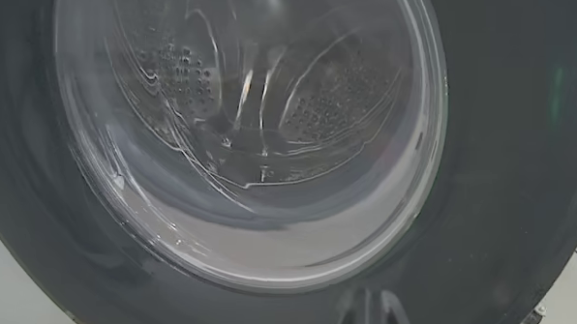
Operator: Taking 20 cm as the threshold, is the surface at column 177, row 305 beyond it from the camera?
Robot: Yes.
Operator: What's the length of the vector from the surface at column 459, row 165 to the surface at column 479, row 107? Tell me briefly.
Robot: Looks like 3.5 cm.
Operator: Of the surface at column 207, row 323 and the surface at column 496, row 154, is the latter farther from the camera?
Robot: No.
